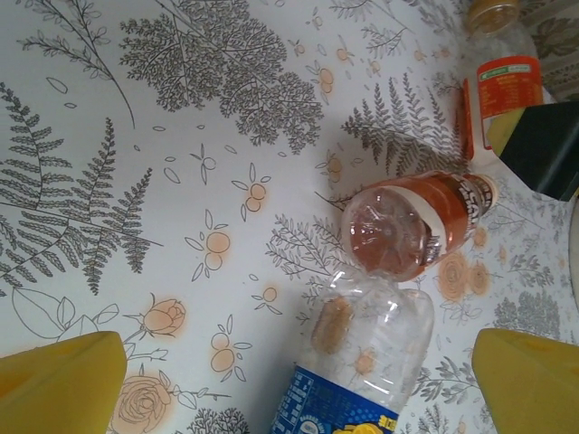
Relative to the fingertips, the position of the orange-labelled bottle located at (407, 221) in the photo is higher.
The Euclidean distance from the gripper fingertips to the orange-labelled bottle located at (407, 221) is 11.2 cm.
